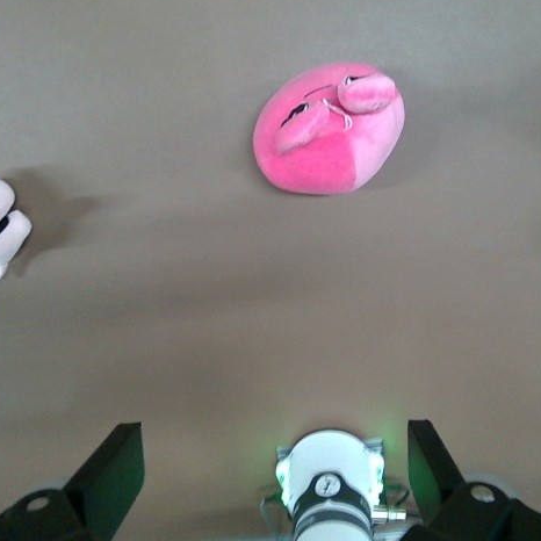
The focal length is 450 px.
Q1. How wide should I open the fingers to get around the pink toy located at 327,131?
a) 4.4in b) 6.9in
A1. b

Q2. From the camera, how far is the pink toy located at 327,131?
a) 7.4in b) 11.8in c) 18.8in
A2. c

